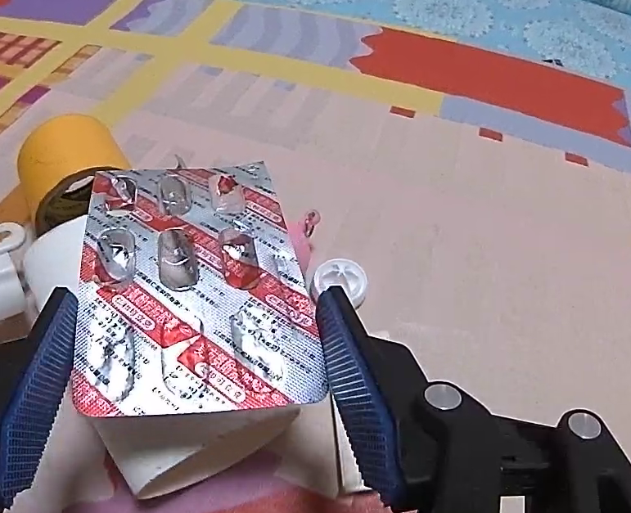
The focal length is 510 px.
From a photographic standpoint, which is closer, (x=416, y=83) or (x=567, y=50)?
(x=416, y=83)

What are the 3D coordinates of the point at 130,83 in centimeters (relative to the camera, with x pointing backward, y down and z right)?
(-27.6, -10.4, -11.0)

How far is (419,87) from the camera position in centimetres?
27.6

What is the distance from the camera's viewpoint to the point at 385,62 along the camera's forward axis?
292 millimetres

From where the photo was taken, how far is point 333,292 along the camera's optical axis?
0.12m

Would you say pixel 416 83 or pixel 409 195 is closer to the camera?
pixel 409 195

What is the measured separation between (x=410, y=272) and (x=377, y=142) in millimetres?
78

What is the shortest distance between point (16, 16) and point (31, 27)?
0.134 feet

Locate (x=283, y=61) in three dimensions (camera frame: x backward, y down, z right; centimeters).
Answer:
(-29.1, -11.8, -1.7)

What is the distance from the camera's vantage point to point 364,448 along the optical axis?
0.09 meters

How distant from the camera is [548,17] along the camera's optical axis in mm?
977

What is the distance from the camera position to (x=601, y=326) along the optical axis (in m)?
0.18

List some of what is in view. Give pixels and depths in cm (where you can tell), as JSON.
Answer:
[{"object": "white tube", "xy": [184, 452], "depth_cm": 12.1}, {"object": "small white cap", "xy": [341, 280]}, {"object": "red-and-silver pill blister pack", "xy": [196, 300], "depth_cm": 12.1}]

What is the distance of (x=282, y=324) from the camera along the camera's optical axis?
12.2cm

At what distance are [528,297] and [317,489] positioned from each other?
109mm

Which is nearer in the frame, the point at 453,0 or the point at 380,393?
the point at 380,393

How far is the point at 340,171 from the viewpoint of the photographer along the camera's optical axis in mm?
232

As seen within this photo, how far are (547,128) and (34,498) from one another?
11.54 inches
